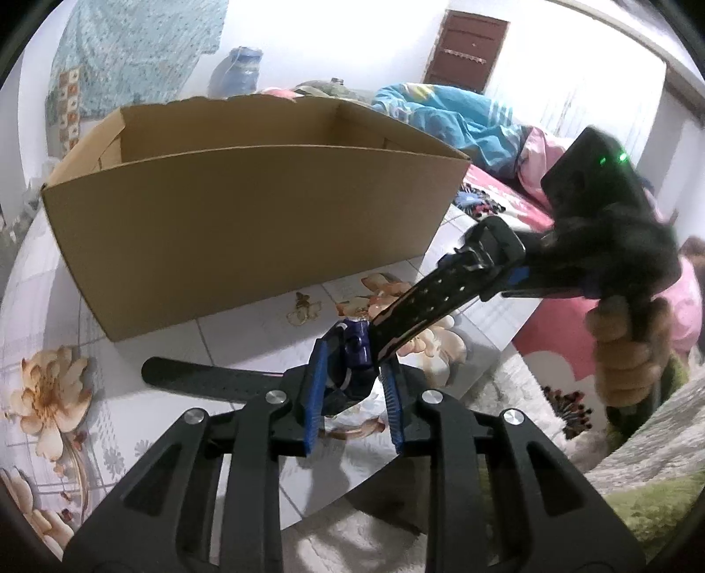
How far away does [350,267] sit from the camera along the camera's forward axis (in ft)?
0.719

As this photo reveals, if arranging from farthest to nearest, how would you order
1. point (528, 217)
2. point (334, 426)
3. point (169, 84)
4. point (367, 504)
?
point (169, 84) → point (528, 217) → point (334, 426) → point (367, 504)

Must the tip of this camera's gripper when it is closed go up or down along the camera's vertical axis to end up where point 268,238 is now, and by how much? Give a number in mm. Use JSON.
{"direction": "up", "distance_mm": 59}

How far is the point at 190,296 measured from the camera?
0.466ft

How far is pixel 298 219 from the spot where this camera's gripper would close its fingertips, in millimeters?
79

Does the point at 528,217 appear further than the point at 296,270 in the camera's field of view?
Yes

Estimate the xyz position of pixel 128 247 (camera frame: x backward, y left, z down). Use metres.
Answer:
(-0.095, 0.108, -0.016)

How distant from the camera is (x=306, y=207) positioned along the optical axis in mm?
147

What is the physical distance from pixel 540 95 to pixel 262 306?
302.7cm

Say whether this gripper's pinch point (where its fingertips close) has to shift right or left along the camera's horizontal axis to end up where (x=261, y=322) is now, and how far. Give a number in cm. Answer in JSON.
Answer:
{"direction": "left", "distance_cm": 6.2}

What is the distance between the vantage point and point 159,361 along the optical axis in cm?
12.7

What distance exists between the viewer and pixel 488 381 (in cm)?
22.4

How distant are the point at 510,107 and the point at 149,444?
40.85 inches

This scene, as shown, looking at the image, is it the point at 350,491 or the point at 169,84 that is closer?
the point at 350,491

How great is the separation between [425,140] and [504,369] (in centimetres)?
24.7

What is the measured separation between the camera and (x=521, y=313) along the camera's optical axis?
24.5cm

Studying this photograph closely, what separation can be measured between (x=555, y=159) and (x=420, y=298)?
708 millimetres

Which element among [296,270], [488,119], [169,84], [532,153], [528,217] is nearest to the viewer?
[296,270]

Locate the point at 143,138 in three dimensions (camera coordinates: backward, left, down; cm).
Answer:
(-19.6, 22.9, -15.5)

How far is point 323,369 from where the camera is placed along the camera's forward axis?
0.094 m

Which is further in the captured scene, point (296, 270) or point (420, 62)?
point (420, 62)

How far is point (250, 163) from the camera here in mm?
107

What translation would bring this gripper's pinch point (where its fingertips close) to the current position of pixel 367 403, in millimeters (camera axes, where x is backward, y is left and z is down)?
(-20, -8, 39)

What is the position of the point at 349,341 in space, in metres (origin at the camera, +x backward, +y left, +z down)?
(-0.110, 0.002, 0.025)

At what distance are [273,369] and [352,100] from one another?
3.111 ft

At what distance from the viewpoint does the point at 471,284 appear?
8.9 cm

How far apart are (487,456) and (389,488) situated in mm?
83
